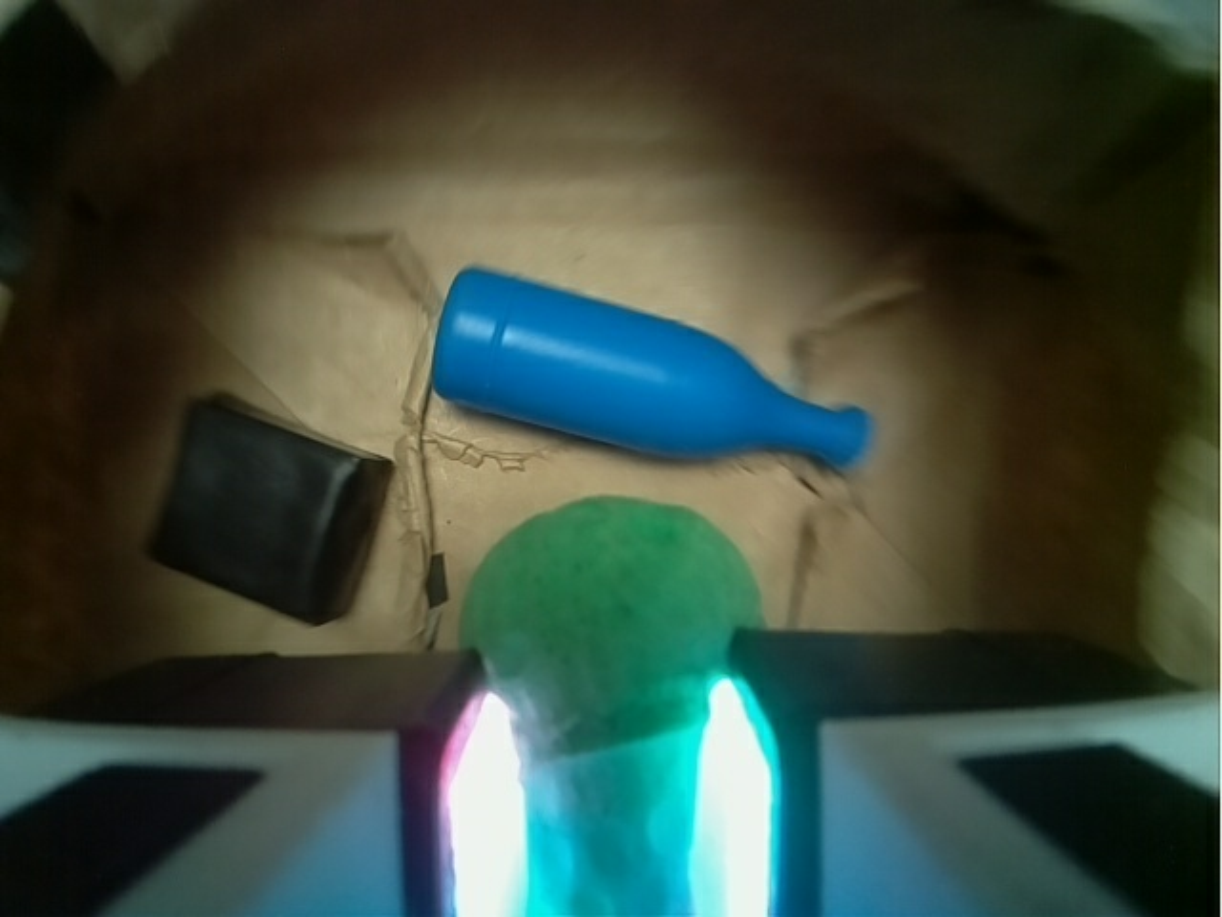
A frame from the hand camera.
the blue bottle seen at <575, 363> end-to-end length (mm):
115
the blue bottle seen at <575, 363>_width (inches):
1.3
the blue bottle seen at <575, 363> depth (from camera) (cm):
14.7
